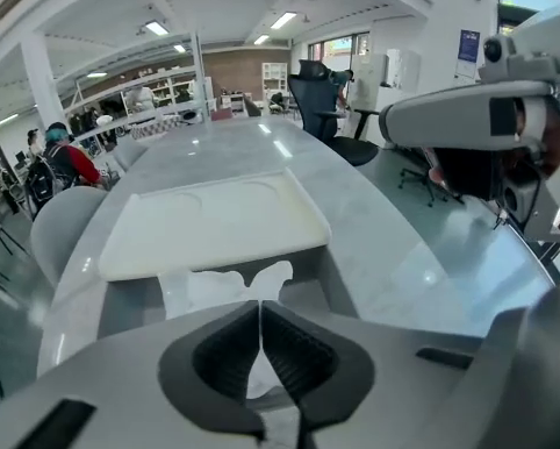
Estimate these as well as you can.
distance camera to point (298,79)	110.9 cm.
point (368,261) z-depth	24.5 cm.
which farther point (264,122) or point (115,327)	Point (264,122).
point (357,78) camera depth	272.1 cm.
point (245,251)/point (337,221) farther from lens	Point (337,221).
